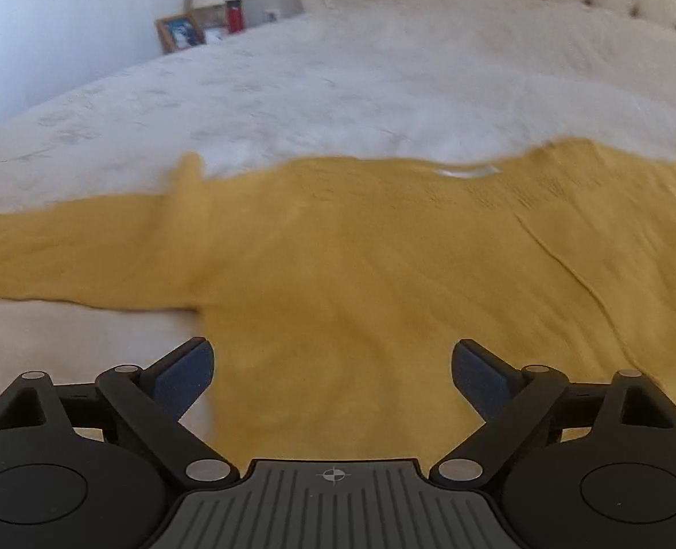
How far from the camera would you say pixel <401, 4> is, in centimeters? 100.7
what is distance between pixel <507, 350> and pixel <131, 260>
In centimeters, please. 23.2
Report the depth value at pixel <581, 154>. In centimeters, please. 34.9
camera to pixel <507, 350> distance pls
In centimeters, please. 18.2
How far does pixel <401, 4> sit from pixel <581, 154>, in centimeters? 91.6
